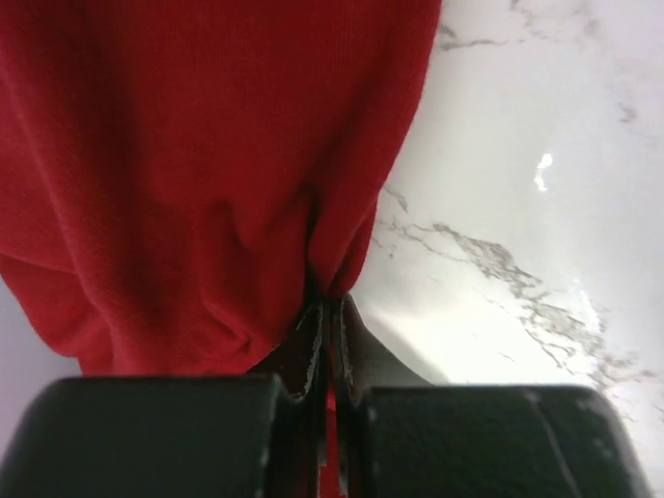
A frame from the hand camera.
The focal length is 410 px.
Operator: Distance from the red t-shirt at (187, 156) to the marble worktop at (519, 208)?
Robot: Around 0.087 m
Operator: How far from point (336, 28) is point (645, 435)?
Robot: Around 0.175 m
Operator: The marble worktop at (519, 208) — depth?
Robot: Around 0.101 m
Operator: Point (336, 28) is how far from the camera?
Robot: Around 0.083 m
Operator: How distant is point (258, 218) from point (238, 309)?
Robot: Around 0.033 m
Operator: What's the straight distance from point (291, 311) over to point (503, 176)?
Robot: Around 0.073 m
Operator: Point (238, 309) or the red t-shirt at (187, 156), farther from camera?
Robot: Point (238, 309)
